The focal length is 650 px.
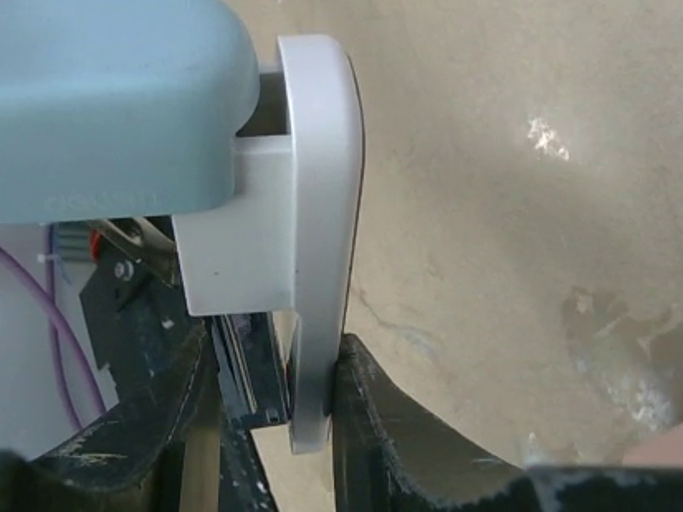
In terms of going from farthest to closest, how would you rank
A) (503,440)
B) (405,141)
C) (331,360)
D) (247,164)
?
(405,141)
(503,440)
(331,360)
(247,164)

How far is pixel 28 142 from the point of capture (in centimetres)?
7.7

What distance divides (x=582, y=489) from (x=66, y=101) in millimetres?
68

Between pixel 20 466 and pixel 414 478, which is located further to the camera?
pixel 414 478

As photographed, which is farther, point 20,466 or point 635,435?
point 635,435

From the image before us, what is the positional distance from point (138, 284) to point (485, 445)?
251mm

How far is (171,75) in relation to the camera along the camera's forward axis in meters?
0.077

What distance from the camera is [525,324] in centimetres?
23.4

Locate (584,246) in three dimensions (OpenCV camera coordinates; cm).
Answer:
(8.0, -0.3, 22.2)

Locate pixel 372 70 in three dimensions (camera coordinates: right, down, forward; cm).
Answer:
(1.3, -8.2, 29.0)

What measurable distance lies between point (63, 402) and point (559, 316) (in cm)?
38.8

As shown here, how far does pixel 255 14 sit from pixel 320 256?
287 mm

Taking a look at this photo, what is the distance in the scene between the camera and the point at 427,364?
0.860 feet

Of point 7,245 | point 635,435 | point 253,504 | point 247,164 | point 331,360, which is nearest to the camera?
point 247,164

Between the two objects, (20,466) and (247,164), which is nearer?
(20,466)

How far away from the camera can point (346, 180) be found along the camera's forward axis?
0.091 meters

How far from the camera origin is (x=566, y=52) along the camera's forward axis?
0.751 ft

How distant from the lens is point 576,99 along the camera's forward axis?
22.6cm

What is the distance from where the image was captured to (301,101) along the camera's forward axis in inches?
3.41

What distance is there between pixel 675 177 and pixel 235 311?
15.4 centimetres

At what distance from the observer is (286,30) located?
33.3cm

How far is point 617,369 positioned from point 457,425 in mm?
65

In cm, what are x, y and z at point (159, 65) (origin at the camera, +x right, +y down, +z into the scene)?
(-2.2, -2.3, 7.8)
